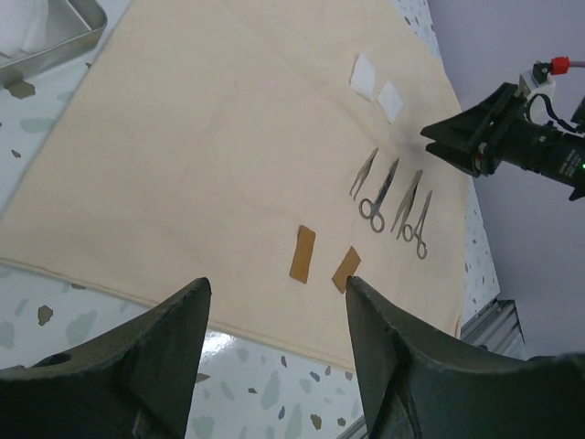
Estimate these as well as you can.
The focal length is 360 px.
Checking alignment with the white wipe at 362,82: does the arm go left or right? Right.
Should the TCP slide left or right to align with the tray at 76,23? Left.
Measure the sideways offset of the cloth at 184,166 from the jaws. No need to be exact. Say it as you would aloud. Left nine centimetres.
